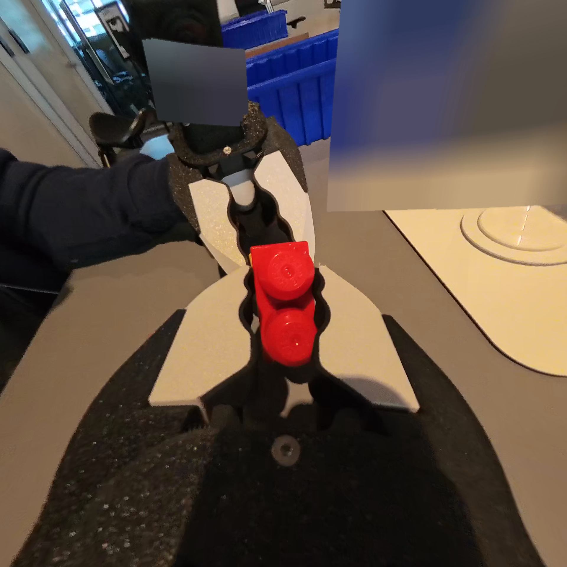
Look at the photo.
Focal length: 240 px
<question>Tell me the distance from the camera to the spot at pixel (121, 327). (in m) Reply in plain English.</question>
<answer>It's 0.241 metres away.</answer>
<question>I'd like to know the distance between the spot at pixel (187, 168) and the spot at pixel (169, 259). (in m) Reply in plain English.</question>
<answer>Estimated: 0.148 metres.</answer>
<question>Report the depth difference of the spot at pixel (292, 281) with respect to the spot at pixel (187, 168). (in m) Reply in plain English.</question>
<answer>Close to -0.068 metres.</answer>
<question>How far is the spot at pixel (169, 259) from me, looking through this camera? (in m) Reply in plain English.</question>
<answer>Looks like 0.294 metres.</answer>
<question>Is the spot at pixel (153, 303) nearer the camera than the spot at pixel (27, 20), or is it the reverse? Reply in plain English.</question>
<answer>The spot at pixel (153, 303) is closer to the camera.</answer>
